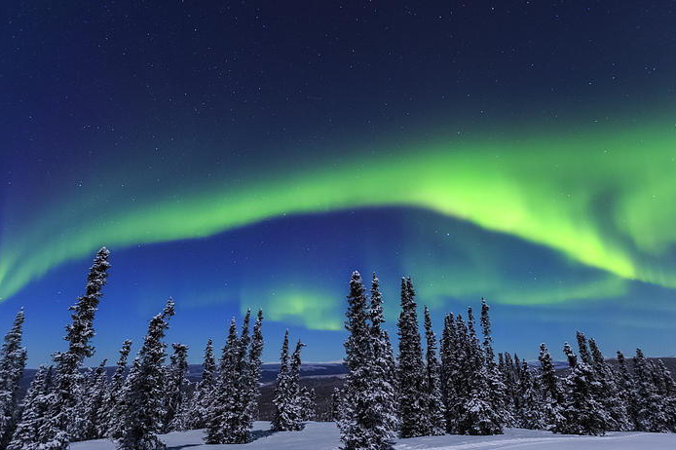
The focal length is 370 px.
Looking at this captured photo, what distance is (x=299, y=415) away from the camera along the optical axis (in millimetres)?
65163

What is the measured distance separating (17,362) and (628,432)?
85.0 meters

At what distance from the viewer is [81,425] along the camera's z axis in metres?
70.6

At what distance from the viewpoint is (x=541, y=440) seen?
34.7 meters

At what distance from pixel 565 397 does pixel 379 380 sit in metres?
28.4

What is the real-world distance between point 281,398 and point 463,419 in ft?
98.7

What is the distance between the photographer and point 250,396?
52777 mm

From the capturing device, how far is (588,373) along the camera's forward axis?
45.6 m

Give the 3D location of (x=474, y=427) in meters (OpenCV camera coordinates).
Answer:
(16.79, 24.55, 46.22)

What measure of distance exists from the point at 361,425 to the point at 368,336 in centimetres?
716

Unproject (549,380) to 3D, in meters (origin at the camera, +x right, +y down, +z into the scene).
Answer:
(27.92, 20.45, 48.98)

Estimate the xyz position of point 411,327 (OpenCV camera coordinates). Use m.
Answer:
(9.76, 13.42, 49.04)

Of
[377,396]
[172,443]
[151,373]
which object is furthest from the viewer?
[172,443]

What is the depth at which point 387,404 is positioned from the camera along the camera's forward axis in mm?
33652

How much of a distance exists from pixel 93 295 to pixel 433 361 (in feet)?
144

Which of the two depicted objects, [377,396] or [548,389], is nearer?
[377,396]

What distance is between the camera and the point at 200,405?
77813 mm

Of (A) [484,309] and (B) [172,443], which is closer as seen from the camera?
(B) [172,443]

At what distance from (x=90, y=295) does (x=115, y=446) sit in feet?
88.2

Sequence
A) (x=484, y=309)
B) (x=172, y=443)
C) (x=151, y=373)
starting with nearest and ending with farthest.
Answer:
(x=151, y=373)
(x=172, y=443)
(x=484, y=309)

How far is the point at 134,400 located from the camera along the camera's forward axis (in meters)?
38.0

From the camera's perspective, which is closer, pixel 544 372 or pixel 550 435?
pixel 550 435

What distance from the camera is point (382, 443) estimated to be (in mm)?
32349
